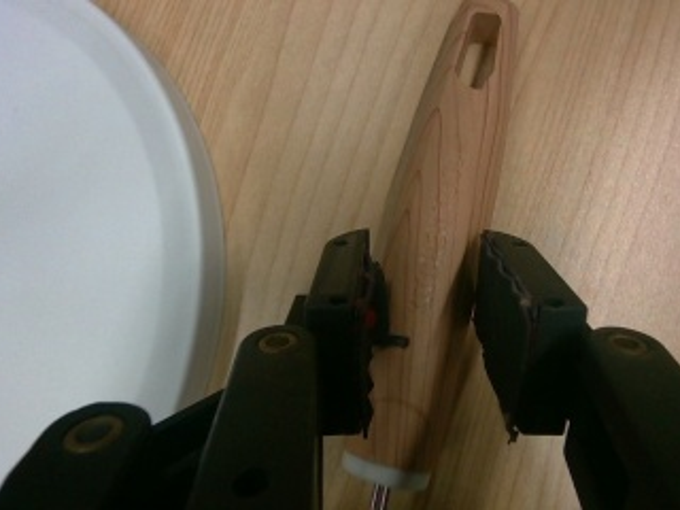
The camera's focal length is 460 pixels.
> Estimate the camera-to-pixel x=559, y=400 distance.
7.1 cm
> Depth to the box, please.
Can't see any box
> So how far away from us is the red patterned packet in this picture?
Not in the image
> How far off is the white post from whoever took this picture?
No white post visible
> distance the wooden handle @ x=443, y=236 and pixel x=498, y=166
2.2 cm
